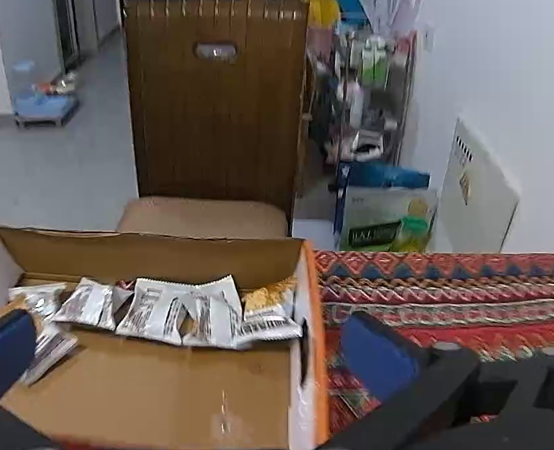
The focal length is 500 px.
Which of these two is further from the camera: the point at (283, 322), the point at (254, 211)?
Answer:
The more distant is the point at (254, 211).
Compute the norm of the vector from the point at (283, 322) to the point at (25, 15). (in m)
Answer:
~2.820 meters
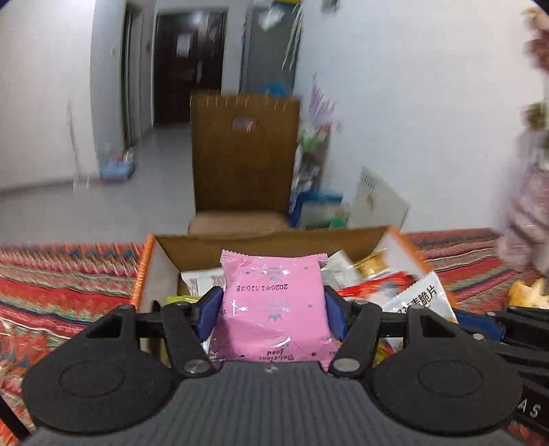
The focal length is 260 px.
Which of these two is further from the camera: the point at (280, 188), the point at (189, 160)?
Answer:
The more distant is the point at (189, 160).
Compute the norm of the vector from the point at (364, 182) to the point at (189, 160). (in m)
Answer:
~2.061 meters
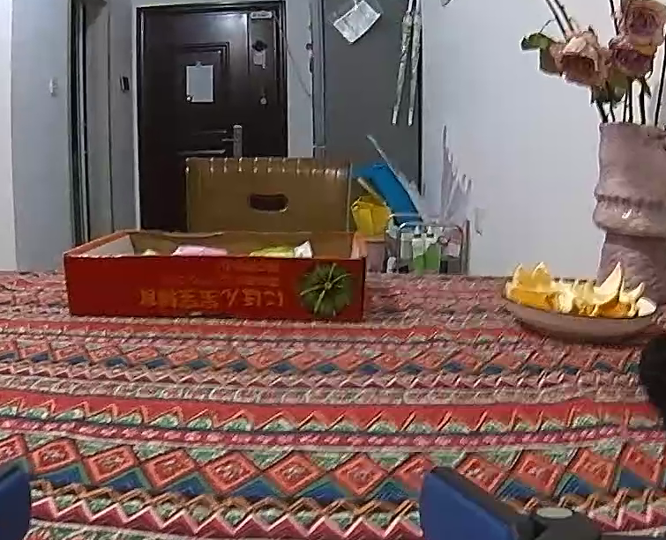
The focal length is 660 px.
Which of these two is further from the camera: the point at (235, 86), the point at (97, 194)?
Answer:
The more distant is the point at (235, 86).
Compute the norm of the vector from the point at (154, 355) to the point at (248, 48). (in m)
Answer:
~4.638 meters
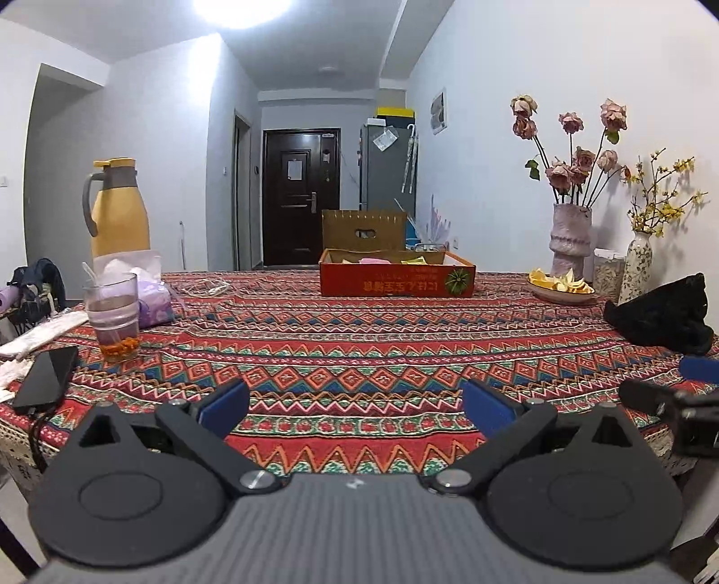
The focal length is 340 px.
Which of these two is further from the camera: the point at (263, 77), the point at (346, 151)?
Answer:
The more distant is the point at (346, 151).
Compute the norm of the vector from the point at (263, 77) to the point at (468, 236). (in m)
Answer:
~3.484 meters
